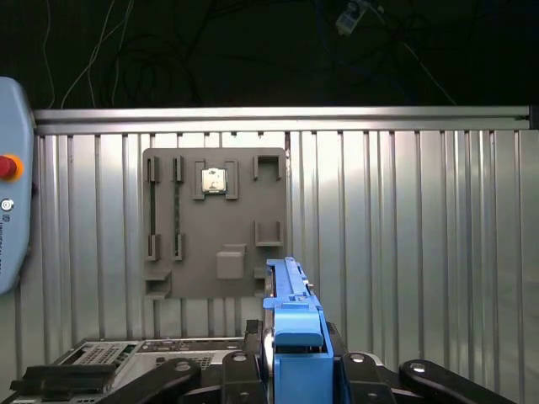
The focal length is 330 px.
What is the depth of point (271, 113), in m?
0.498
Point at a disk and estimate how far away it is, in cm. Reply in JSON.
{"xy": [292, 323], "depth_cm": 12.1}
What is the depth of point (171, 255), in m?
0.465
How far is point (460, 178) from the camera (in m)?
0.516
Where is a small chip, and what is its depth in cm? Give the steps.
Position in the image: (212, 178)
Endpoints: (213, 167), (213, 193)
Size in the image = 193 - 167 = 26 px
True size ~ 3.6 cm
Depth = focal length * true size / size in the image = 330 * 3.6 / 26 = 45.7 cm
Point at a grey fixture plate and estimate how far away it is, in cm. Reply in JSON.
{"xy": [215, 222], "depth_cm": 48.4}
